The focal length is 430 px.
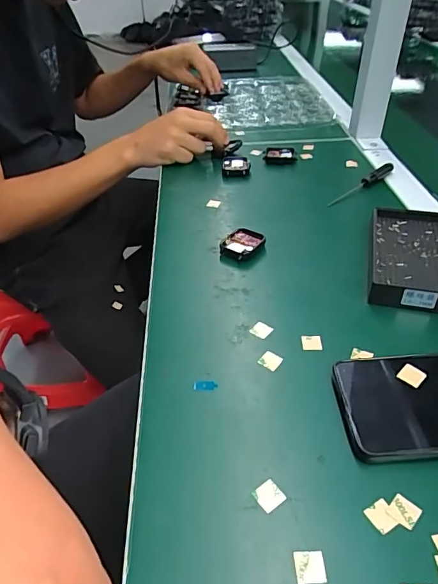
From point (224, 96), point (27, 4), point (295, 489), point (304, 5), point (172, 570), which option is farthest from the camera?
point (304, 5)

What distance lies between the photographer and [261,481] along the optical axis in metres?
0.269

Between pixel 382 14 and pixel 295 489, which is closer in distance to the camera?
pixel 295 489

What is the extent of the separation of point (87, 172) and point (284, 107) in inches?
15.32

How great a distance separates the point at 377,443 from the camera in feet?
0.900

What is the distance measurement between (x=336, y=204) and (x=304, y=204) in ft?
0.129

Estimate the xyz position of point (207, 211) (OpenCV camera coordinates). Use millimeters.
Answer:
(-14, -98, 530)

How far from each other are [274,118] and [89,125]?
0.510 m

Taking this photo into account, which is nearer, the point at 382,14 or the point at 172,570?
the point at 172,570

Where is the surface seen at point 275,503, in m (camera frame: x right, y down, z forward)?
(0.034, 0.126, 0.260)

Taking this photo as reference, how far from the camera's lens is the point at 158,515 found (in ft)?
0.842

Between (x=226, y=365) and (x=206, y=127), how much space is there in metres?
0.405

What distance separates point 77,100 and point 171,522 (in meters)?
0.968

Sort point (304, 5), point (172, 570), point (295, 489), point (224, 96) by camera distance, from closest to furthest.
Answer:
1. point (172, 570)
2. point (295, 489)
3. point (224, 96)
4. point (304, 5)

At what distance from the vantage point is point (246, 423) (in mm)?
302

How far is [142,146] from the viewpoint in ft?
2.063

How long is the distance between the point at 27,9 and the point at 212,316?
0.606m

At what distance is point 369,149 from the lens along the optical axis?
0.657 metres

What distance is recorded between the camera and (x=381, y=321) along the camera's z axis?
38.0 centimetres

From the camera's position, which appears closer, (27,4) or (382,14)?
(382,14)

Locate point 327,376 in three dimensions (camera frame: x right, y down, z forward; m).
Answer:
(0.082, 0.063, 0.328)

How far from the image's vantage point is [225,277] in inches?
16.78

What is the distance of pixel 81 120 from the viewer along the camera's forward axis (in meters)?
1.027
